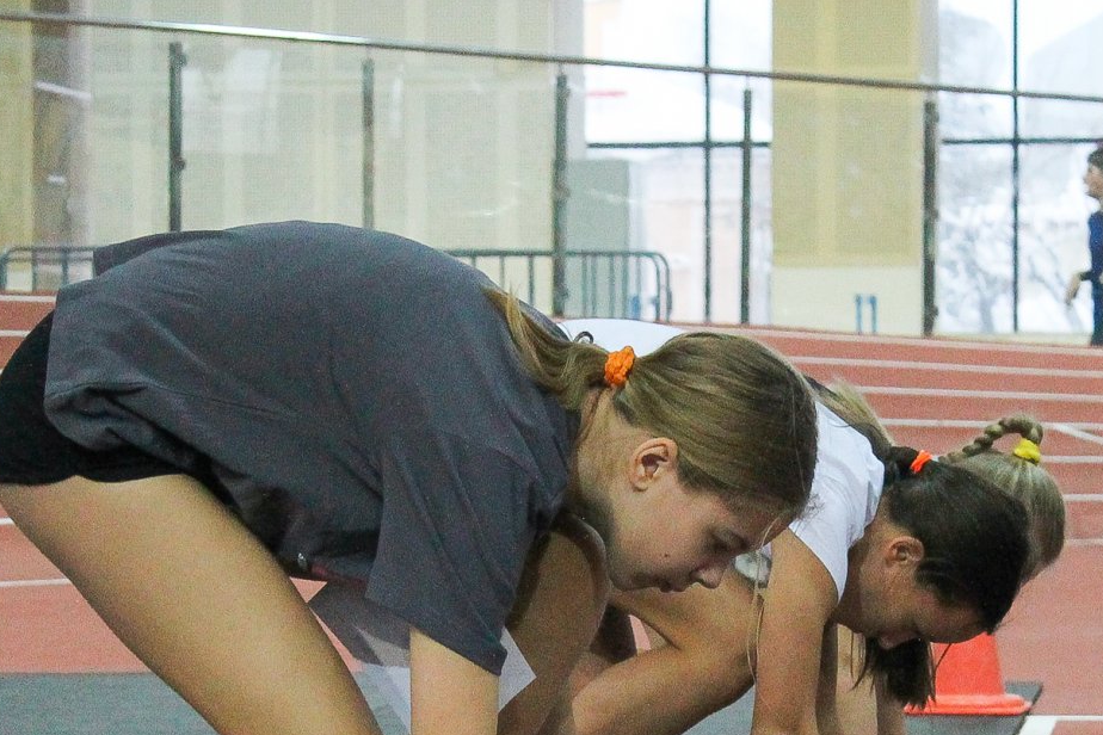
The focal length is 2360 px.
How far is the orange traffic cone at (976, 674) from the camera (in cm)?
621.9
